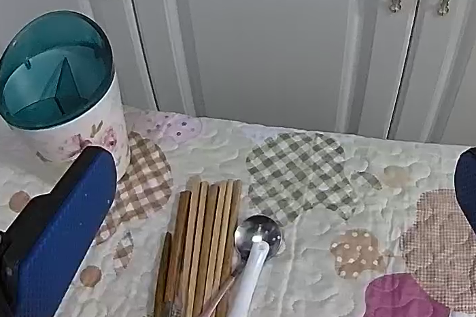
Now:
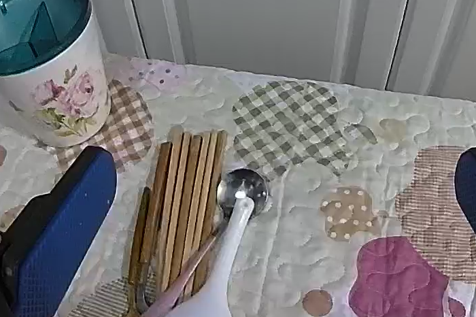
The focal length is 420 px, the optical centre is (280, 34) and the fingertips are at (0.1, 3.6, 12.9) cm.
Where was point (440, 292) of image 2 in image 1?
out of view
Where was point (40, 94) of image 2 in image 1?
[68, 148]
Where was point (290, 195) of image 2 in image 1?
[302, 239]
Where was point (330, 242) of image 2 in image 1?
[339, 280]
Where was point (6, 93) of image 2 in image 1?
[33, 145]
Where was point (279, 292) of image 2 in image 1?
out of view
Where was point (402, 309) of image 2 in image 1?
out of view
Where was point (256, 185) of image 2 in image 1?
[271, 230]
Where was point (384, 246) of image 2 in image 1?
[390, 282]
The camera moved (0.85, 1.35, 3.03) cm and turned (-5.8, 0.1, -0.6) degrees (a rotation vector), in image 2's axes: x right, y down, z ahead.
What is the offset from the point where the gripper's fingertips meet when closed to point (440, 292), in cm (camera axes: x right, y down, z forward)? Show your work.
Same point in image 1: out of view, so can't triangulate
Depth by eye ≈ 24.9 cm
Right of the camera ≈ 11.8 cm
Down from the camera ≈ 19.0 cm
Offset = (right, down, depth) - fingertips = (11.8, 19.0, 24.9) - (0.1, 3.6, 12.9) = (11.7, 15.4, 12.0) cm
Would the fingertips close on that exact spot? no
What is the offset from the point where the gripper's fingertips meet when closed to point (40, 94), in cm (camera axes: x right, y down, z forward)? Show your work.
Same point in image 1: (68, 148)
Lens distortion: too large to triangulate
Depth by eye ≈ 29.0 cm
Right of the camera ≈ -18.9 cm
Down from the camera ≈ 4.8 cm
Offset = (right, down, depth) - fingertips = (-18.9, 4.8, 29.0) - (0.1, 3.6, 12.9) = (-19.0, 1.2, 16.1) cm
Would the fingertips close on that exact spot? no
